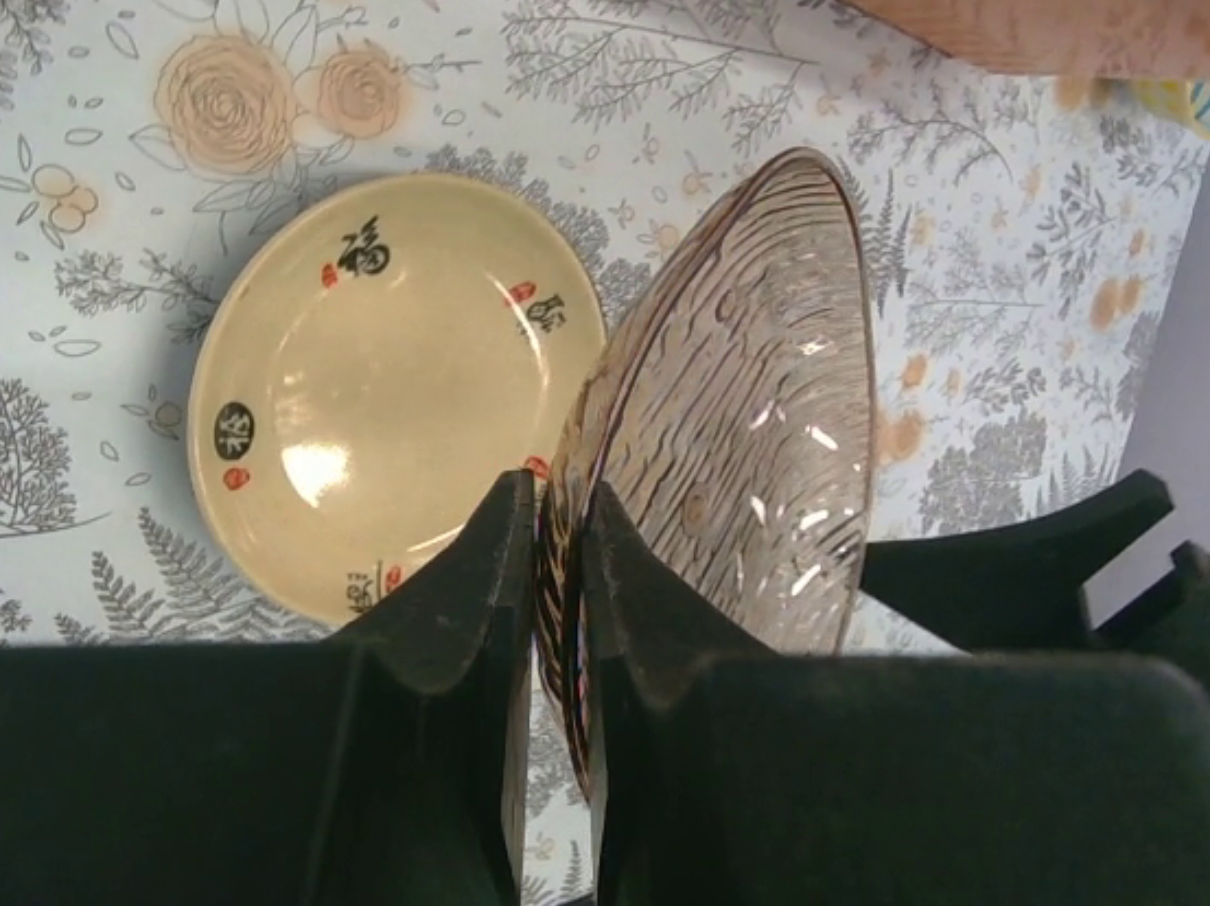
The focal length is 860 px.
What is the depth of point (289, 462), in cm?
27.0
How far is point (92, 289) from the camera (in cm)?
23.7
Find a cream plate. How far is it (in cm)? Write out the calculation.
Position in the image: (399, 353)
Edges: (202, 511), (564, 239)
Apparent size = √((564 − 202)² + (511 − 239)²) = 453 px
True size ≈ 14.5 cm
Distance from the camera = focal length × true size ÷ apparent size = 860 × 14.5 ÷ 453 = 27.5 cm
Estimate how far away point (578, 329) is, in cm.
31.9
